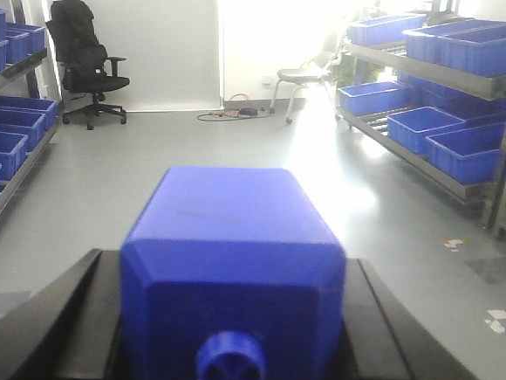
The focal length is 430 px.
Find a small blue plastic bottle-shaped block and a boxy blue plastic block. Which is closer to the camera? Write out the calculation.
Small blue plastic bottle-shaped block: at (233, 262), depth ≈ 7.5 cm
Boxy blue plastic block: at (466, 153), depth ≈ 222.4 cm
Compare the depths: 7.5 < 222.4
Closer to the camera: small blue plastic bottle-shaped block
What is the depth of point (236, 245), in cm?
7.8
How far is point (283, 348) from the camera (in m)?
0.08
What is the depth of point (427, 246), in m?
1.99
